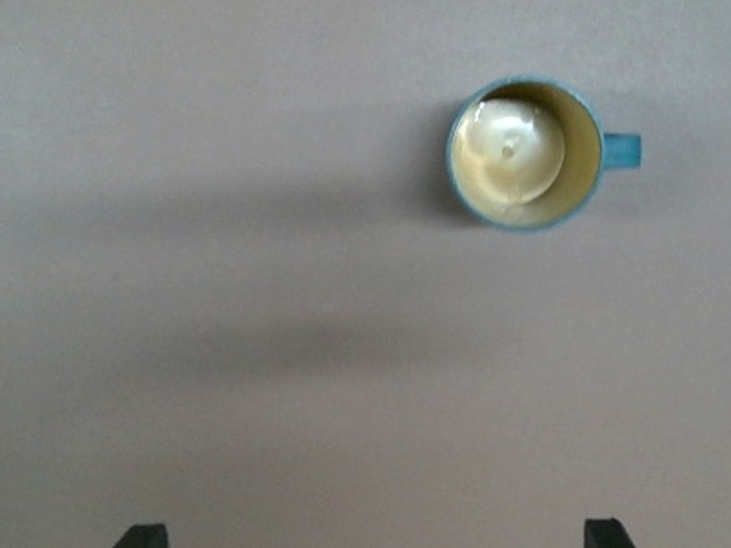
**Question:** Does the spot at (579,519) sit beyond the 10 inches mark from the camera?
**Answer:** Yes.

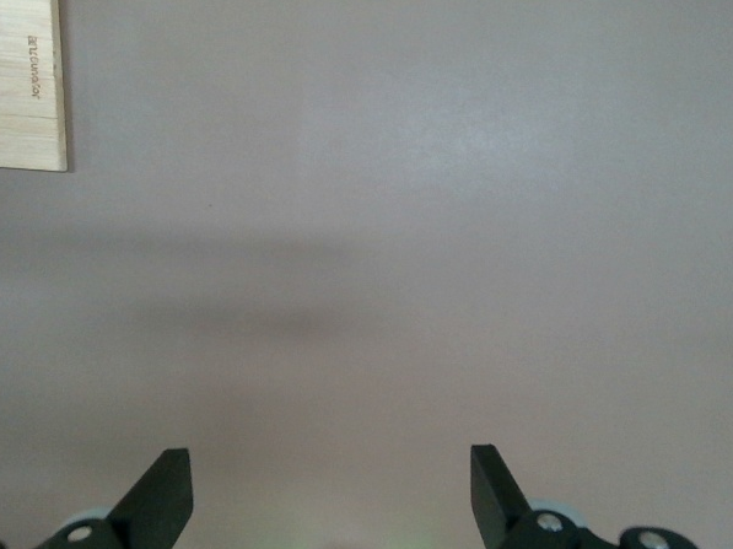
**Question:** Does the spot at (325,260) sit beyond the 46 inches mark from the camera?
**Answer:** No.

